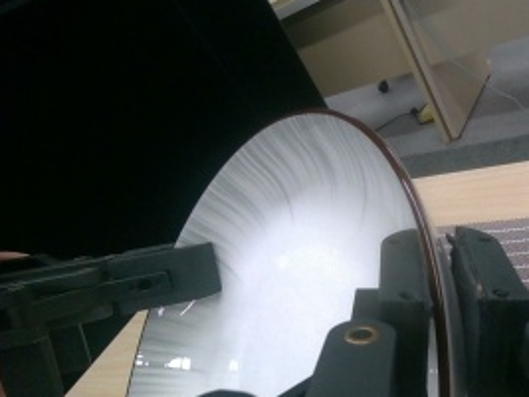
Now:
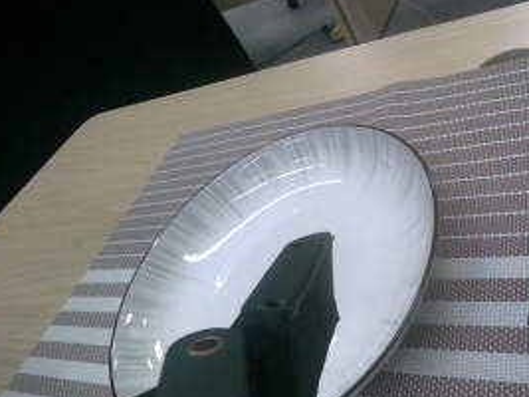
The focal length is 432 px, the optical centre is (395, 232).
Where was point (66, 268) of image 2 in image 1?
hidden
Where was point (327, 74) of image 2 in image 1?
[471, 193]
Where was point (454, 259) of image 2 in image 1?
out of view
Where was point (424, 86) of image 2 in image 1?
out of view
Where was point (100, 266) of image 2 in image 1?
hidden
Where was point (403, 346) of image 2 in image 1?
out of view
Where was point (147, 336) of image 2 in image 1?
out of view
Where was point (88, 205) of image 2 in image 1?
hidden
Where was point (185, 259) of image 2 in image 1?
hidden
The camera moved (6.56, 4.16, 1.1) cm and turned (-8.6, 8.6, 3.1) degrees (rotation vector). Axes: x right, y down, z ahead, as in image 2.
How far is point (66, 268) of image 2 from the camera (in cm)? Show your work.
Match in image 1: hidden, so can't triangulate
Depth by eye ≈ 34.8 cm
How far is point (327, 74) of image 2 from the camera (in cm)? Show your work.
Match in image 1: (471, 193)
Lens distortion: small
Without the rotation = (471, 193) rotated by (8.6, -8.6, -3.1) degrees = (402, 125)
Disparity in x = 402 - 327 = 75 px
Pixels from centre = 402 - 395 = 7 px
Depth = (focal length × move right - pixels from centre × move ahead) / disparity = (432 × 6.56 - 7 × 1.1) / 75 = (2833.92 - 7.7) / 75 = 2826.22 / 75 = 37.7 cm
